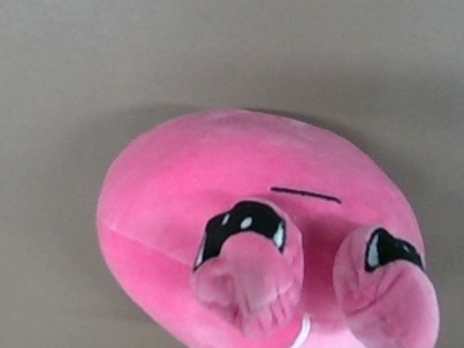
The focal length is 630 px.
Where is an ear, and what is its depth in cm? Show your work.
Position in the image: (383, 287)
Opposite edges: (344, 312), (431, 282)
Size in pixels = sqrt((431 - 344)**2 + (312 - 282)**2) = 92 px
Real size ~ 3.8 cm
Distance from the camera = focal length * real size / size in pixels = 630 * 3.8 / 92 = 26.0 cm
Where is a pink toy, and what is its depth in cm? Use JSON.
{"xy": [254, 230], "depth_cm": 25.8}
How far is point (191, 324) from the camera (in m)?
0.320
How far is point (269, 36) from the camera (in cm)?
41.2
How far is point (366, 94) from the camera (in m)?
0.419
